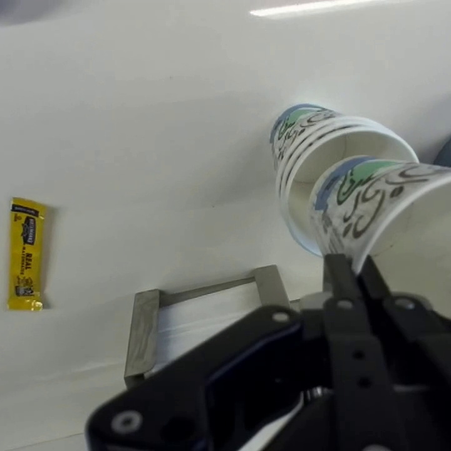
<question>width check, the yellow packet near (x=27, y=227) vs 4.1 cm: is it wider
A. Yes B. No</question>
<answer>B</answer>
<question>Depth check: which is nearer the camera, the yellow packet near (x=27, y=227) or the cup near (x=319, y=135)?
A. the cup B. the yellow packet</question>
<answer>A</answer>
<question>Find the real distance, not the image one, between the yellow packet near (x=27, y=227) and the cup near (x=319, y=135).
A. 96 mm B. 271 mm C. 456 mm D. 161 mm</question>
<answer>B</answer>
